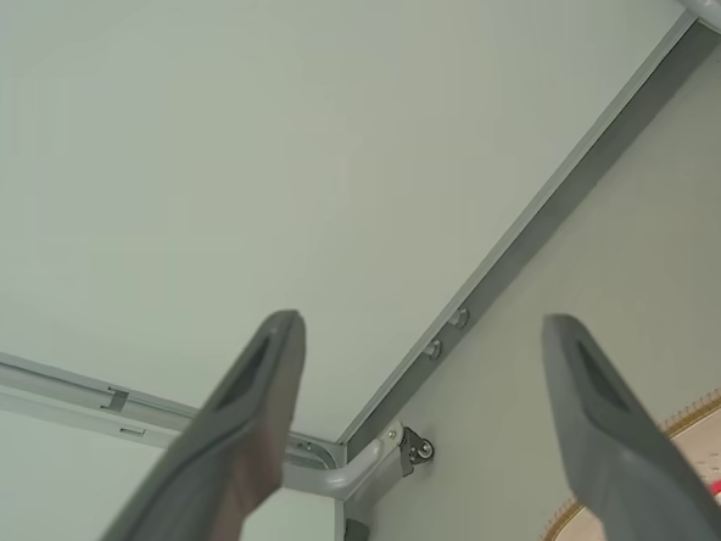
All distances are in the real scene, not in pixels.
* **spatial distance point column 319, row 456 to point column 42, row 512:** 0.479 metres.
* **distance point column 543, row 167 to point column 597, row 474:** 0.786 metres.
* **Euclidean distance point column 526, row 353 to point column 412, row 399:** 0.327 metres.
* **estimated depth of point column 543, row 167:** 0.817 metres.
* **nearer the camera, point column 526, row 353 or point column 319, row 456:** Point column 526, row 353.
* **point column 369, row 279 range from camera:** 0.928 metres.
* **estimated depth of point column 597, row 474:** 0.082 metres.
